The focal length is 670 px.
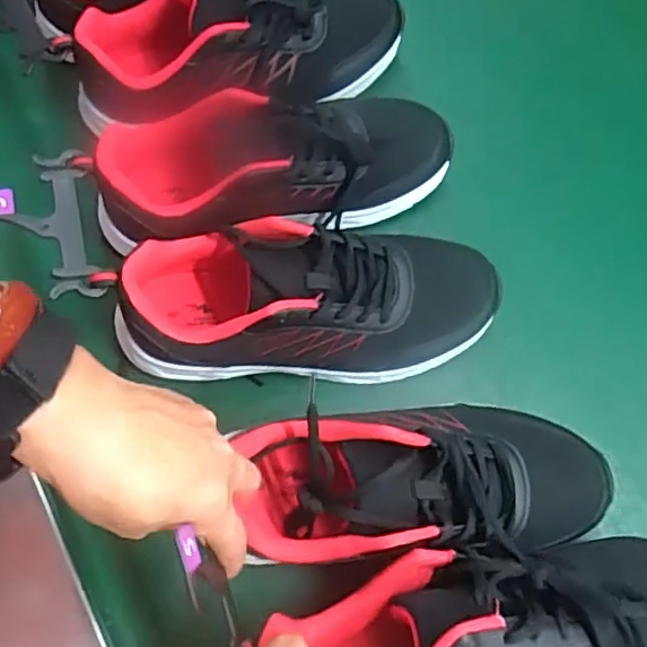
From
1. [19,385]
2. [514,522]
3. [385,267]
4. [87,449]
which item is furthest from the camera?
[385,267]

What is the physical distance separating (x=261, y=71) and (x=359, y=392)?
247 millimetres

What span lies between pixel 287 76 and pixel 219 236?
0.517 feet

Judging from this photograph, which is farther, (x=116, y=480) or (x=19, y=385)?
(x=116, y=480)

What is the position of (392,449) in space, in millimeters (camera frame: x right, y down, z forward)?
(39, 71, 389)

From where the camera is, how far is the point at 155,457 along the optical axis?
28.6 centimetres

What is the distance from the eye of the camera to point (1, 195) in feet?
1.32

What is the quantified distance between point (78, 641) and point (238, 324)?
12.72 inches

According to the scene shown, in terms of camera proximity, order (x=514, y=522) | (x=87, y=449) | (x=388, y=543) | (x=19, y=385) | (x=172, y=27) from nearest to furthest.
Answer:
(x=19, y=385), (x=87, y=449), (x=388, y=543), (x=514, y=522), (x=172, y=27)

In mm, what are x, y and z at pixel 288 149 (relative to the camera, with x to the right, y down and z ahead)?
(-24, -116, 442)

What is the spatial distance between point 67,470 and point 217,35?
323 mm

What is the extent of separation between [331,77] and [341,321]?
21.4 cm

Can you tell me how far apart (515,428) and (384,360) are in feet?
0.30

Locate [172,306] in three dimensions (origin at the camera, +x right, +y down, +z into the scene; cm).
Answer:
(-10.5, -1.2, 45.9)

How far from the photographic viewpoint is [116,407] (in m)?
0.29

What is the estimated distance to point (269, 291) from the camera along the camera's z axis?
41.5 centimetres

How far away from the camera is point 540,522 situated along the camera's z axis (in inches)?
16.27

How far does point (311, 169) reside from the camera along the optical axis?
443mm

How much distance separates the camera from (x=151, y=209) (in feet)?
1.41

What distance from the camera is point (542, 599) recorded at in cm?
35.9

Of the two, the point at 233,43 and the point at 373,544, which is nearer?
the point at 373,544

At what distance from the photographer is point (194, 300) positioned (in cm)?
46.2

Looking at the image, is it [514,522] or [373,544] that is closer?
[373,544]
